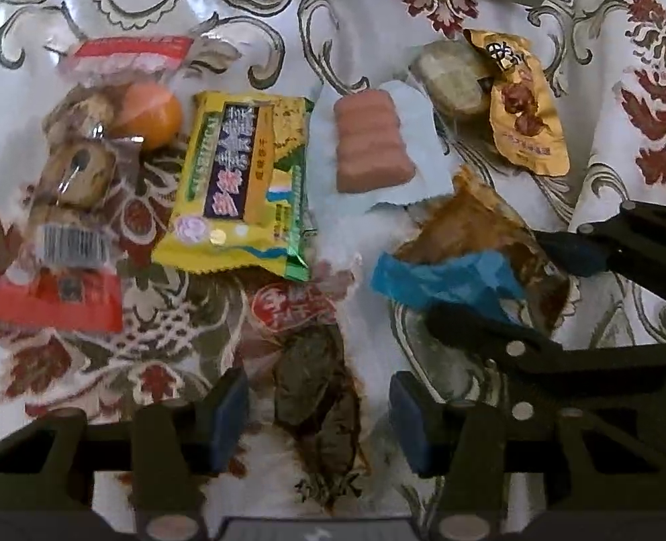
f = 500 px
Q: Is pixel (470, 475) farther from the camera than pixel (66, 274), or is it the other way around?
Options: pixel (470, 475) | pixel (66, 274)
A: pixel (66, 274)
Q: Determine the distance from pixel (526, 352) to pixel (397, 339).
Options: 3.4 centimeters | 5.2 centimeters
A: 5.2 centimeters
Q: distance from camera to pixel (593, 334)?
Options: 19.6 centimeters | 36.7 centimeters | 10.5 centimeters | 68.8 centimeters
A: 19.6 centimeters
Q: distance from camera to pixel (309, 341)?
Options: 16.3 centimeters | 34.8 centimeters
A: 16.3 centimeters
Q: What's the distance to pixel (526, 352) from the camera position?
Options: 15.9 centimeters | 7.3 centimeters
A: 15.9 centimeters
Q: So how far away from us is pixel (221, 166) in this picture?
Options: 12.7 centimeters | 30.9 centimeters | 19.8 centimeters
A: 19.8 centimeters
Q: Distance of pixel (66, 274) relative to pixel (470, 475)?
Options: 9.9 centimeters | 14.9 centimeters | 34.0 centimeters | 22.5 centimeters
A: 14.9 centimeters
